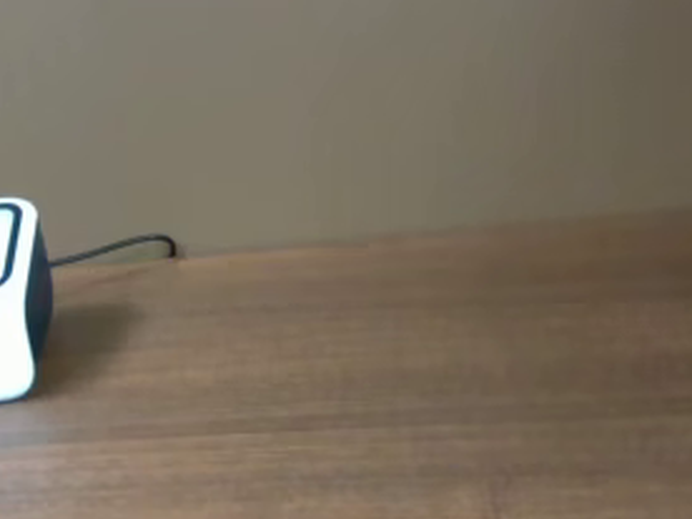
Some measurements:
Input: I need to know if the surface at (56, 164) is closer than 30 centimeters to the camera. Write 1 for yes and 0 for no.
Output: 0
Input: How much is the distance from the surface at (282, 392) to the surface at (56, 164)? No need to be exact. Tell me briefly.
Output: Roughly 28 centimeters.
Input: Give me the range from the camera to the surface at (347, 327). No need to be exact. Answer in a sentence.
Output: Its depth is about 53 centimeters.
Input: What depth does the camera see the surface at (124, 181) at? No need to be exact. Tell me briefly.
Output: Roughly 62 centimeters from the viewpoint.
